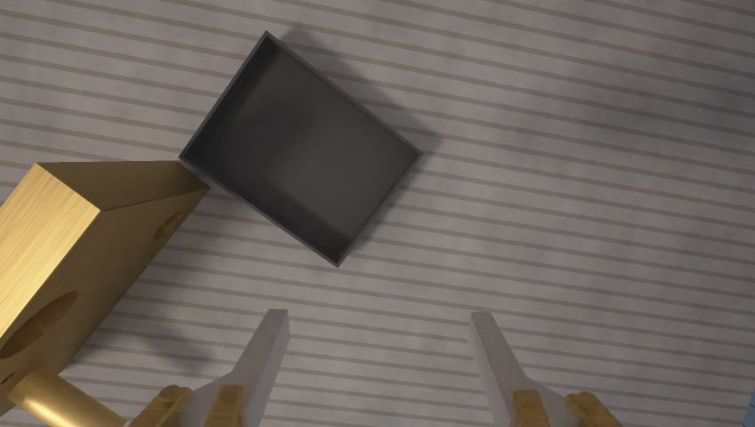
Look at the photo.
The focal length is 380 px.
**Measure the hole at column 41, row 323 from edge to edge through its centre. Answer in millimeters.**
43 millimeters

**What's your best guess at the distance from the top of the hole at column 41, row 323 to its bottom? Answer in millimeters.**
10 millimeters

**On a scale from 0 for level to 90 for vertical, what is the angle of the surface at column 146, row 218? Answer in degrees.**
90 deg

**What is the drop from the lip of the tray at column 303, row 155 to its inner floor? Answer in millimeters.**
25 millimeters

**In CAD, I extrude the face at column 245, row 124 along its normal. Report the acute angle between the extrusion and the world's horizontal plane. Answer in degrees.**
90 deg

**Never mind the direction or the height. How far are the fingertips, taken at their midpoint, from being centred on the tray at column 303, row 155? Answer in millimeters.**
77 millimeters

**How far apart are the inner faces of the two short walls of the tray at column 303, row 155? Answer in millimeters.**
136 millimeters

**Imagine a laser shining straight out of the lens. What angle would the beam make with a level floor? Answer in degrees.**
81 deg

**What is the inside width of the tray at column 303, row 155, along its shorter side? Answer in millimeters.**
104 millimeters

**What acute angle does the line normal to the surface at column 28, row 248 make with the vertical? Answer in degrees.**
0 deg

